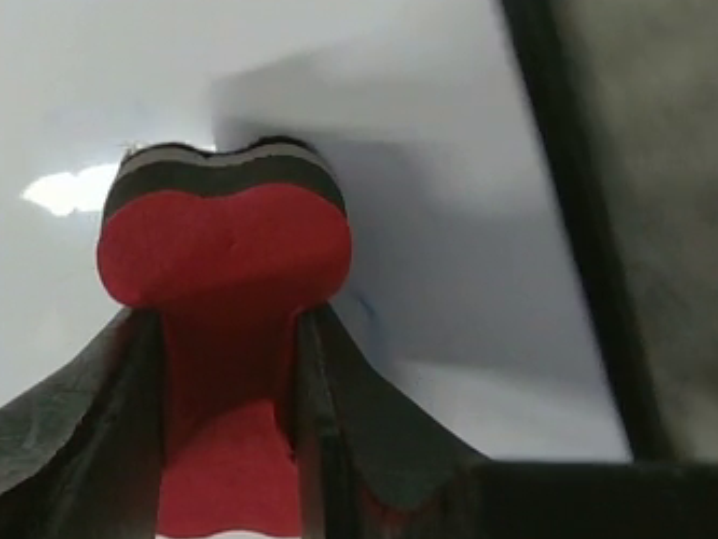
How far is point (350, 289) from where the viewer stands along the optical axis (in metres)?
0.17

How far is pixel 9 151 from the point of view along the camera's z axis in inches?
7.57

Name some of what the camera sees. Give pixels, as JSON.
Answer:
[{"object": "red bow-tie eraser", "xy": [225, 257]}]

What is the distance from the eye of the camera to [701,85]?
0.11m

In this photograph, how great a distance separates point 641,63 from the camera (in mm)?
113

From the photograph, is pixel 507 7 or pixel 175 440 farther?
pixel 175 440

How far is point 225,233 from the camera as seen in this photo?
0.12 meters

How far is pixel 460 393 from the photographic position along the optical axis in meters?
0.17

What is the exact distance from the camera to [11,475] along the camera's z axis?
0.231 ft

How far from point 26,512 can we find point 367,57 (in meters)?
0.10

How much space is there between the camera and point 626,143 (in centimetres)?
12.0

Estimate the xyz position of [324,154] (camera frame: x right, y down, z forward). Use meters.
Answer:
(-0.007, -0.021, 0.156)

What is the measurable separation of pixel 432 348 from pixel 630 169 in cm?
5.9

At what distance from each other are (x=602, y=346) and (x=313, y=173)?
0.177ft

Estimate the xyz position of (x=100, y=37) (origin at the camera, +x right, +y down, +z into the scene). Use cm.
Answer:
(-5.3, -4.7, 16.6)

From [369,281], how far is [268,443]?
4.0 centimetres

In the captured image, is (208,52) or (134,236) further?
(208,52)

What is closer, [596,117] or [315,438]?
[315,438]
